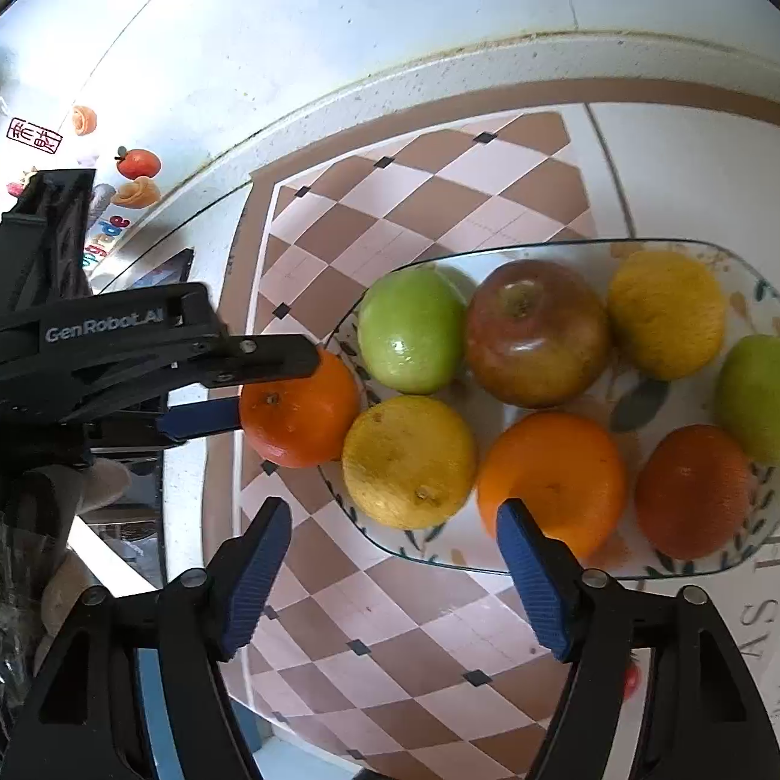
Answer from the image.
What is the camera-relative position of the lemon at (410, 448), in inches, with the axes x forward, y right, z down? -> (5.5, 0.3, 0.6)
